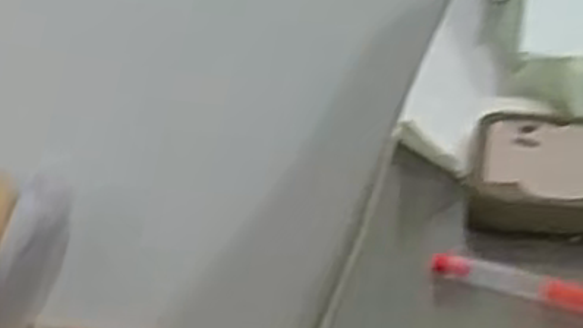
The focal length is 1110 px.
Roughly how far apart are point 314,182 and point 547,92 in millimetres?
275

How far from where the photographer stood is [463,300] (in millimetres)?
373

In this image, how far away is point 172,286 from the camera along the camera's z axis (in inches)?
33.09

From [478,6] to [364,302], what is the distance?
25.8 centimetres

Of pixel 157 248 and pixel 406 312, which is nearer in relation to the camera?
pixel 406 312

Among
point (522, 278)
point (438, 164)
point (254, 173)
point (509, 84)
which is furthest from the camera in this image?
point (254, 173)

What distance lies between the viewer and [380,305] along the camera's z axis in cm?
38.5

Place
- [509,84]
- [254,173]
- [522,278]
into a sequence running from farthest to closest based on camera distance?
1. [254,173]
2. [509,84]
3. [522,278]

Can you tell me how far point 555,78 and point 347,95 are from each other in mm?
220

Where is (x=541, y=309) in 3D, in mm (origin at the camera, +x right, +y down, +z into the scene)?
(83, 48, 363)

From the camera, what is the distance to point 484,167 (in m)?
0.431

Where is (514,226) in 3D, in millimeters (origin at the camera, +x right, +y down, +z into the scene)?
(82, 23, 405)

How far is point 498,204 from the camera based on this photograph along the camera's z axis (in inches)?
16.03

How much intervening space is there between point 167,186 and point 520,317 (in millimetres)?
452

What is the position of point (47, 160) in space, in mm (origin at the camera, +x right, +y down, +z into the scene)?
(-168, -3, 787)

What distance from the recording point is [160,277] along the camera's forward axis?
840mm

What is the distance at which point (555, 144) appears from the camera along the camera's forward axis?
17.32 inches

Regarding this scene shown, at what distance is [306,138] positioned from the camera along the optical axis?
0.732 metres

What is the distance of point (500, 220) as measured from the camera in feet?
1.334

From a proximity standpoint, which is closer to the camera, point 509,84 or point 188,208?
point 509,84

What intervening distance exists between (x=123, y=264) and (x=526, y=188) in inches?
18.94

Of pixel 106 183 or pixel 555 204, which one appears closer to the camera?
pixel 555 204

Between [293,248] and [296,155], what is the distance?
82 millimetres
